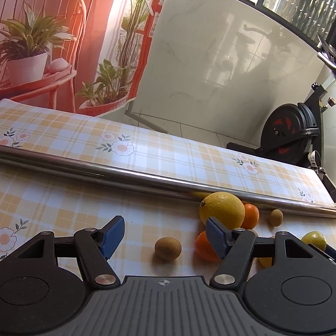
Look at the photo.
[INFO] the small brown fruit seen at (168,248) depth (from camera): 20 cm
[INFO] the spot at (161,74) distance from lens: 117 cm
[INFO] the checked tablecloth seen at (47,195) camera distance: 22 cm
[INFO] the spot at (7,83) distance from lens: 38 cm
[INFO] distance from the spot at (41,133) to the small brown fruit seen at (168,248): 28 cm
